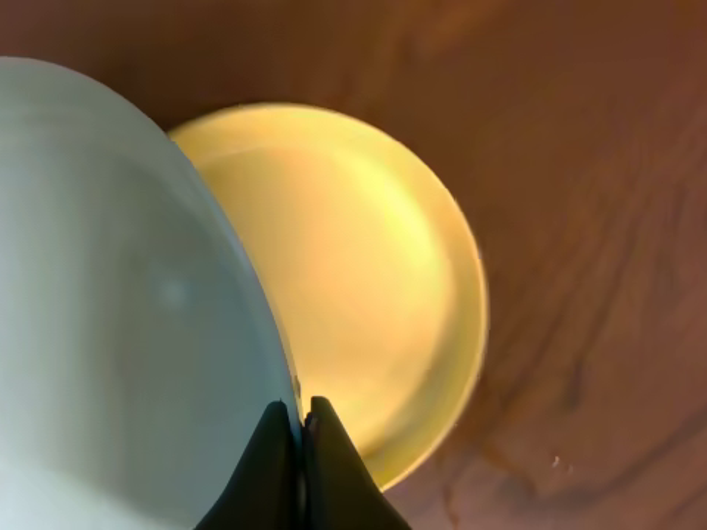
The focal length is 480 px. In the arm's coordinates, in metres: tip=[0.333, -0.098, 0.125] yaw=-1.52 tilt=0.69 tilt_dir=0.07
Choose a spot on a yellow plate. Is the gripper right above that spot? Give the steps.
Yellow plate: pixel (343, 214)
Going straight down, the gripper lands at: (292, 409)
Error right in the image ≈ 0.026 m
Error up in the image ≈ 0.095 m
Image right, in the arm's axes = (cos(yaw), sin(yaw)) = (cos(-1.52), sin(-1.52)) = (0.051, -0.999)
Image up, in the arm's axes = (-sin(yaw), cos(yaw)) = (0.999, 0.051)
Move = error right × image right + error up × image up = 0.026 × (0.051, -0.999) + 0.095 × (0.999, 0.051) = (0.096, -0.021) m
Goal = tip + move = (0.333, -0.098) + (0.096, -0.021) = (0.429, -0.119) m
Distance to move = √(0.096² + (-0.021)²) = 0.098 m
Lined up (within 0.02 m)? 0.098 ≥ 0.02, so no
